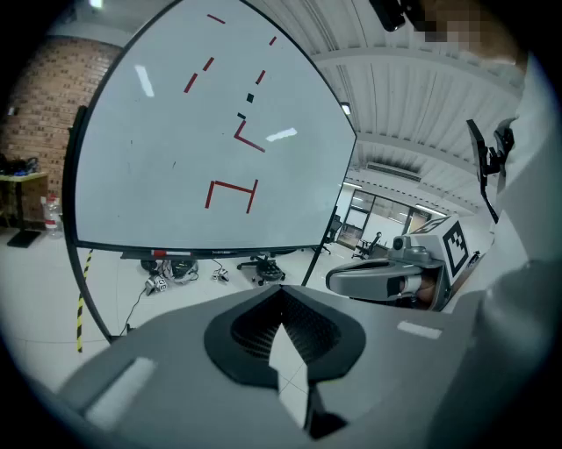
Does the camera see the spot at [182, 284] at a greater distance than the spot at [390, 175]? nope
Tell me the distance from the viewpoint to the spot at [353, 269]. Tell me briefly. Roughly 13.6 cm from the viewpoint.
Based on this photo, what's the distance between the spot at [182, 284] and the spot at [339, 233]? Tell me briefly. Roughly 539.5 cm in a straight line.
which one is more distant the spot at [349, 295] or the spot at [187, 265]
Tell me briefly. My answer is the spot at [187, 265].
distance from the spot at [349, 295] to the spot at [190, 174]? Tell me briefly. ~41.1 cm
